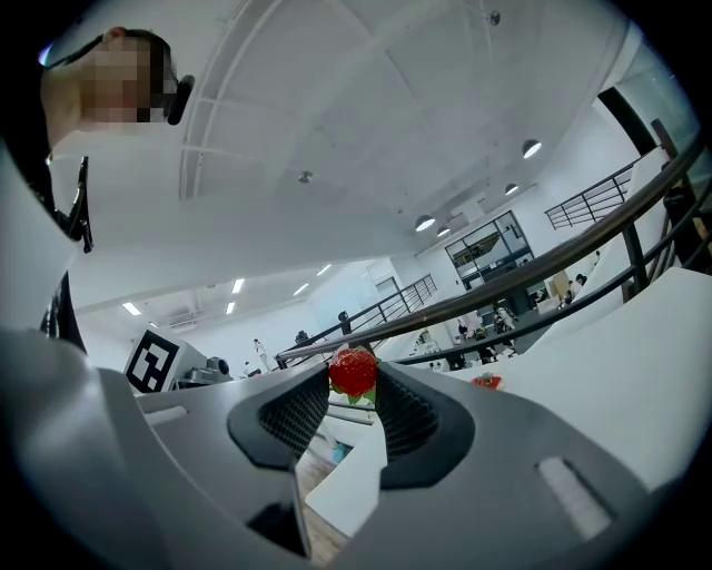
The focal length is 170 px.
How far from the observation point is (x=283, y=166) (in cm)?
228.1

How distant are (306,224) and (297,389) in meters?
3.354

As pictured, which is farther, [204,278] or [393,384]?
[204,278]

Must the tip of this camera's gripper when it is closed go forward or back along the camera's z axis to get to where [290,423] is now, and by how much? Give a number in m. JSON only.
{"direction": "back", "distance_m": 0.044}

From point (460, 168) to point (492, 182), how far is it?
2179 millimetres

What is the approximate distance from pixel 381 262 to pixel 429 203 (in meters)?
2.737

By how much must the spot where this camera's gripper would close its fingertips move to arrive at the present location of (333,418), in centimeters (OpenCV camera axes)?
(-21.2, 138.2, 139.3)

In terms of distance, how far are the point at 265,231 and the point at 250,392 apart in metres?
2.933

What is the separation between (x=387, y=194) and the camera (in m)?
4.088

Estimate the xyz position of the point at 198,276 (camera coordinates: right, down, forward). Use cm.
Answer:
(-197.1, -8.0, 168.8)

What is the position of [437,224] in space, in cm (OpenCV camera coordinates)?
(336.1, -235.0, 612.9)

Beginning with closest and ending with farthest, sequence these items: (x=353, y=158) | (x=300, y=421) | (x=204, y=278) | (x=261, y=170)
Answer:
(x=300, y=421) → (x=204, y=278) → (x=261, y=170) → (x=353, y=158)

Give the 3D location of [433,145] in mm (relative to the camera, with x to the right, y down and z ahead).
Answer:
(1802, -3124, 2973)

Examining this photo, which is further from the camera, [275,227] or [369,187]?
[369,187]

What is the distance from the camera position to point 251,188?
234.1cm

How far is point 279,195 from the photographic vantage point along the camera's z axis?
2.790 metres

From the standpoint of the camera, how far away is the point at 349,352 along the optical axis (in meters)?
0.105

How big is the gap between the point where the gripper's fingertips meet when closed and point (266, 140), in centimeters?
290.6

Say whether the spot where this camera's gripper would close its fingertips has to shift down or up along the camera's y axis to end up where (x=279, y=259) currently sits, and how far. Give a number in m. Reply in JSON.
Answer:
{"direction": "up", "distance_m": 0.424}

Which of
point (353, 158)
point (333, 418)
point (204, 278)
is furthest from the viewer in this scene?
point (353, 158)

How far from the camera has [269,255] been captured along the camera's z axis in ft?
8.084

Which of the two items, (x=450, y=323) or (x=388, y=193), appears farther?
(x=450, y=323)

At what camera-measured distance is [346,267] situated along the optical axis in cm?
675.1

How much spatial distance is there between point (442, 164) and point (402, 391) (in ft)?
17.476

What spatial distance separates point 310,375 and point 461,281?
8.020 meters

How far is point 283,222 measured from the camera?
2.742 metres

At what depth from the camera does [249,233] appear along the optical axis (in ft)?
7.534
